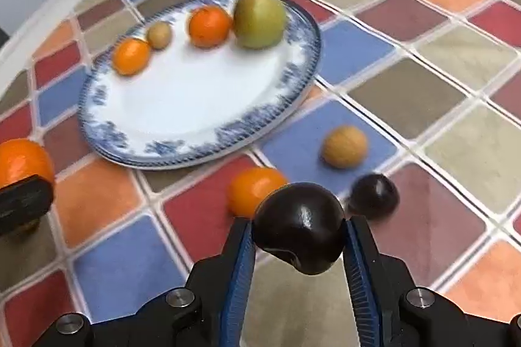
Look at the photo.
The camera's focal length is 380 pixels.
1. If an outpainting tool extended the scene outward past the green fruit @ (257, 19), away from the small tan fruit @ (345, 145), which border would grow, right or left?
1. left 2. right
1.
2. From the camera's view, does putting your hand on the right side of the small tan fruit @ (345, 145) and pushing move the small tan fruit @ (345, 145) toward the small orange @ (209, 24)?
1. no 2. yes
2.
